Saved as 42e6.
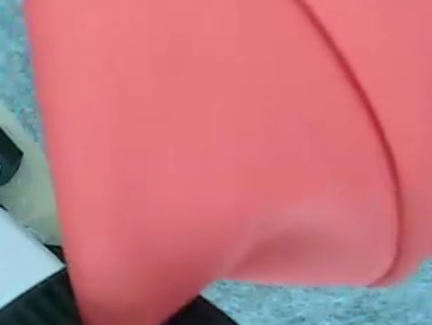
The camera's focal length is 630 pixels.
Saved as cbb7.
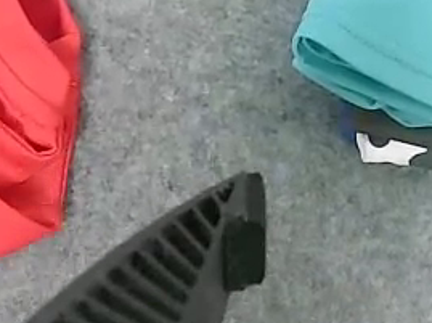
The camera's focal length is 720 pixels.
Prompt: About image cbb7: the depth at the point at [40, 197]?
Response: ~29.5 centimeters

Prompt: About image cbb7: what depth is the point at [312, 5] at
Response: ~27.0 centimeters

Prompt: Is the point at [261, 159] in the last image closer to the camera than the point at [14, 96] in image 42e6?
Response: No

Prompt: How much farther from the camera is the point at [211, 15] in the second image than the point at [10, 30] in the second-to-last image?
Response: 15.3 centimeters

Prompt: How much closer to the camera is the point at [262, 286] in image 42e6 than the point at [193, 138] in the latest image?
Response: 10.5 centimeters

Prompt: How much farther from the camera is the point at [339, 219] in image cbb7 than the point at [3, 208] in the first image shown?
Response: 9.8 centimeters

